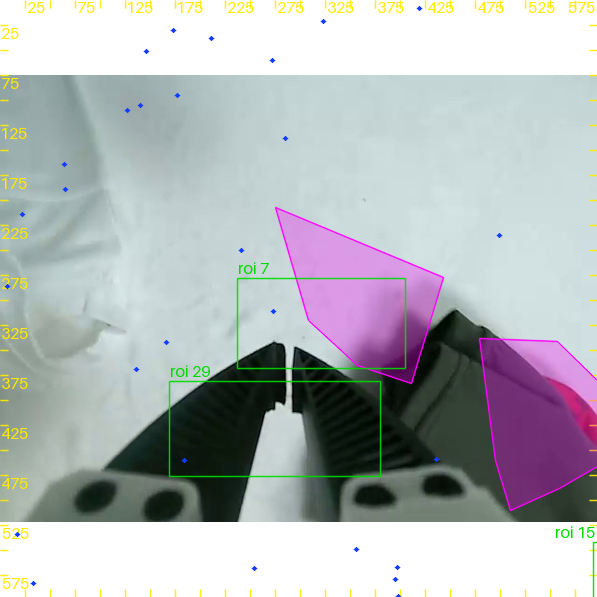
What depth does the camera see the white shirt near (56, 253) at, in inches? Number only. 8.7
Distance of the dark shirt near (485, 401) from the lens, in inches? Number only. 8.6
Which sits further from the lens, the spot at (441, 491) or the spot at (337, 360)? spot at (337, 360)
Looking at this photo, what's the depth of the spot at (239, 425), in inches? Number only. 3.8
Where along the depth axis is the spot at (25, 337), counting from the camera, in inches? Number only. 8.7
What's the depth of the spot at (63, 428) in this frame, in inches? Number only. 8.9
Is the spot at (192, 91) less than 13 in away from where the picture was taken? Yes
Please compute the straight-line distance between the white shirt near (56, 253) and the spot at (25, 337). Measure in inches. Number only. 1.9
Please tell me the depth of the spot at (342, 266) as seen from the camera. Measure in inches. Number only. 9.8
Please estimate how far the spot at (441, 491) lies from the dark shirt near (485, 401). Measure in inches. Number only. 6.3
